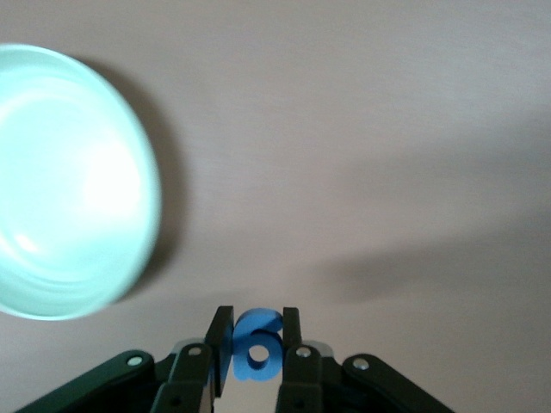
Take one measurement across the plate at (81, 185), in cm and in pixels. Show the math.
Real size ~ 17.9 cm
Opposite edges: (80, 63), (80, 316)
Size in pixels = 316 - 63 = 253 px
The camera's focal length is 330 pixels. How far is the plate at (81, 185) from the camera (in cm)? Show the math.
Distance from the camera = focal length * real size / size in pixels = 330 * 17.9 / 253 = 23.3 cm
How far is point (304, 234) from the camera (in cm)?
24.3
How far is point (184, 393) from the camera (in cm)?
8.8
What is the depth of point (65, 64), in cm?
22.6
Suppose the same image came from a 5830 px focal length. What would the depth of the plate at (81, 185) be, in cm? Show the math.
Distance from the camera = focal length * real size / size in pixels = 5830 * 17.9 / 253 = 412.5 cm
